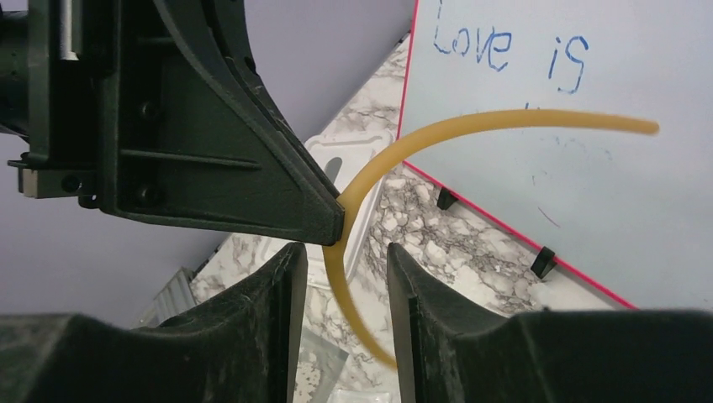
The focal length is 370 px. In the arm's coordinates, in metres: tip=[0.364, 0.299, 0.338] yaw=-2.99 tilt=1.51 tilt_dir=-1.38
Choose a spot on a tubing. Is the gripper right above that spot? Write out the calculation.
Tubing: pixel (360, 188)
Spot straight below the gripper: (345, 249)
Offset right in the picture ≈ 0.020 m
Offset up in the picture ≈ 0.007 m
Picture right, in the arm's axes = (cos(yaw), sin(yaw)) = (cos(-2.99), sin(-2.99)) = (-0.989, -0.151)
Picture up, in the arm's axes = (-sin(yaw), cos(yaw)) = (0.151, -0.989)
Move = offset right × picture right + offset up × picture up = 0.020 × (-0.989, -0.151) + 0.007 × (0.151, -0.989) = (-0.019, -0.010) m
Target = tip + move = (0.364, 0.299) + (-0.019, -0.010) = (0.345, 0.289) m
Distance to move = √((-0.019)² + (-0.010)²) = 0.021 m
Lined up (within 0.02 m)? 0.021 ≥ 0.02, so no
